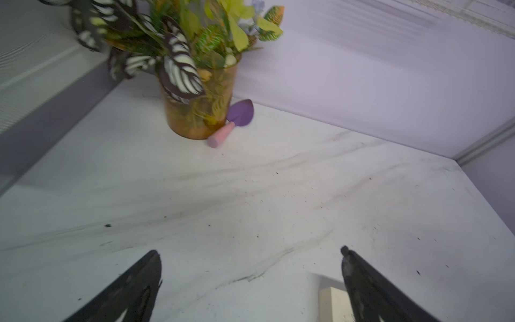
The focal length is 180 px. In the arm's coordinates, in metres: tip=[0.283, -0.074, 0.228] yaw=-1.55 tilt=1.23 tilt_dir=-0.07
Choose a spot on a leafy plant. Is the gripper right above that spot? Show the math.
Leafy plant: pixel (185, 44)
Spot straight below the gripper: (214, 308)
Error right in the image ≈ -0.080 m
Error up in the image ≈ 0.186 m
Image right, in the arm's axes = (cos(yaw), sin(yaw)) = (cos(-1.55), sin(-1.55)) = (0.021, -1.000)
Image up, in the arm's axes = (-sin(yaw), cos(yaw)) = (1.000, 0.021)
Move = error right × image right + error up × image up = -0.080 × (0.021, -1.000) + 0.186 × (1.000, 0.021) = (0.184, 0.084) m
New position = tip + move = (0.283, -0.074) + (0.184, 0.084) = (0.467, 0.010) m
Distance to move = √(0.184² + 0.084²) = 0.202 m
Lined up (within 0.02 m)? 0.202 ≥ 0.02, so no
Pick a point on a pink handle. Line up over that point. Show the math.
Pink handle: pixel (215, 140)
Spot straight below the gripper: (214, 308)
Error right in the image ≈ -0.040 m
Error up in the image ≈ 0.266 m
Image right, in the arm's axes = (cos(yaw), sin(yaw)) = (cos(-1.55), sin(-1.55)) = (0.021, -1.000)
Image up, in the arm's axes = (-sin(yaw), cos(yaw)) = (1.000, 0.021)
Move = error right × image right + error up × image up = -0.040 × (0.021, -1.000) + 0.266 × (1.000, 0.021) = (0.265, 0.046) m
New position = tip + move = (0.283, -0.074) + (0.265, 0.046) = (0.548, -0.028) m
Distance to move = √(0.265² + 0.046²) = 0.269 m
Already lined up (within 0.02 m)? 0.269 ≥ 0.02, so no
